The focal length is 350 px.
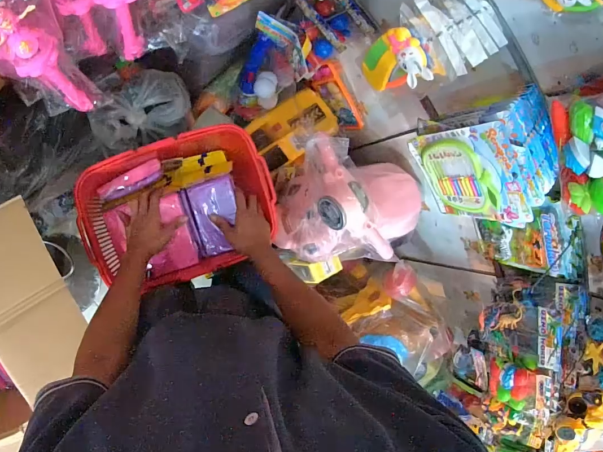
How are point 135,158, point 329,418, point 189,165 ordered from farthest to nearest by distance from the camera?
point 189,165, point 135,158, point 329,418

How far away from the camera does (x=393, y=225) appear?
1076 millimetres

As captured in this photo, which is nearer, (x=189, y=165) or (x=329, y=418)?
(x=329, y=418)

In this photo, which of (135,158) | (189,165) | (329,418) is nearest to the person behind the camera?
(329,418)

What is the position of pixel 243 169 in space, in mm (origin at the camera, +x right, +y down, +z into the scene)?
(-125, -127, 759)

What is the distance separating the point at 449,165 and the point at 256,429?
0.684 m

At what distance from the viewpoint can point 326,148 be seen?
85.6 cm

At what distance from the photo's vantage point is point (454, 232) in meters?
1.307

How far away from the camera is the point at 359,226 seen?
0.840m

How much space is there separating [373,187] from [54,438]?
3.311 ft

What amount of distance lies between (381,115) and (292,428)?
118.7cm

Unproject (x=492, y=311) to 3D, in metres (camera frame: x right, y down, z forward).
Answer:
(0.610, 0.238, 0.940)

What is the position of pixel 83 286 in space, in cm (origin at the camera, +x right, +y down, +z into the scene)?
(-94.3, 25.8, 128.1)

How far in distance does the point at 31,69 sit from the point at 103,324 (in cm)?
41.3

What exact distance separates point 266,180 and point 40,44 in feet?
1.734

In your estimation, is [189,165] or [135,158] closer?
[135,158]

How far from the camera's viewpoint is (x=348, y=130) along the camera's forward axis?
134.2 centimetres

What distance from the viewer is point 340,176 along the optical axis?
84.3 centimetres

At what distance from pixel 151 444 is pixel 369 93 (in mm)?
1248

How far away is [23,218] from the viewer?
0.402 metres

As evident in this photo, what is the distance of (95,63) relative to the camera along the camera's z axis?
39.43 inches

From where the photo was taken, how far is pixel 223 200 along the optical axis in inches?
28.64
